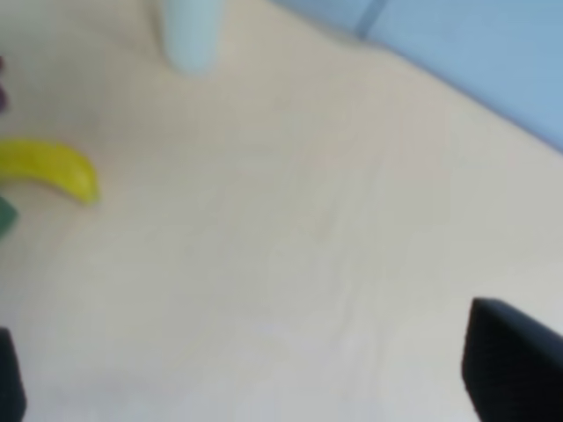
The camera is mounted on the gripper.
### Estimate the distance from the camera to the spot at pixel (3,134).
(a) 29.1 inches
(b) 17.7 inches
(b) 17.7 inches

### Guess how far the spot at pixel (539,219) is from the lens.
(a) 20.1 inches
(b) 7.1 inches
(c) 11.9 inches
(a) 20.1 inches

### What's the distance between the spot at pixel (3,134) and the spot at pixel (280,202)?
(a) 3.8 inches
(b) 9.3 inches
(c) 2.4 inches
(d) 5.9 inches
(b) 9.3 inches

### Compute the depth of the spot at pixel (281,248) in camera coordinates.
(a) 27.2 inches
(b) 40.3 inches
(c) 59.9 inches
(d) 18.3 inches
(d) 18.3 inches

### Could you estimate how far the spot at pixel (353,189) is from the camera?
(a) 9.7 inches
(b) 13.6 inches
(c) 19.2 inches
(c) 19.2 inches

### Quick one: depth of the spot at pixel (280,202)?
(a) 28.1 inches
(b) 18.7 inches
(b) 18.7 inches

